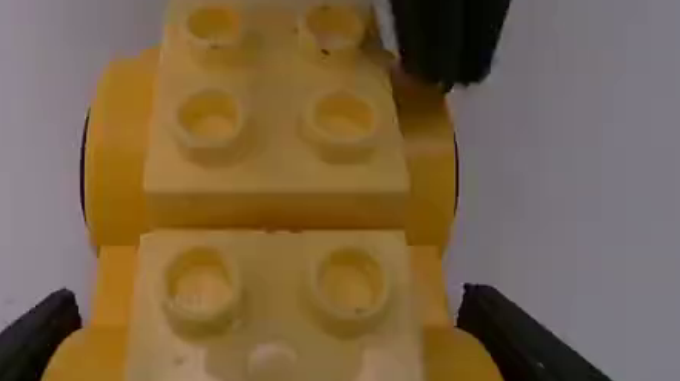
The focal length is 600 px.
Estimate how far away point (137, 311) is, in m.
0.067
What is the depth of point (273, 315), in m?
0.067
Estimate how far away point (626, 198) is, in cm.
12.1
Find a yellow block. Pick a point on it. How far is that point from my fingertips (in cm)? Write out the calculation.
Where the fingertips would meet: pixel (273, 321), depth ≈ 9.5 cm
Yellow block: pixel (276, 343), depth ≈ 6.5 cm
Ahead = object depth - fingertip depth = 6.5 - 9.5 = -3.0 cm
Right of the fingertips ≈ 0.0 cm
Down from the fingertips ≈ -0.8 cm
Straight-line distance = √(ahead² + right² + down²) = √((-3.0)² + 0.0² + (-0.8)²) = 3.1 cm
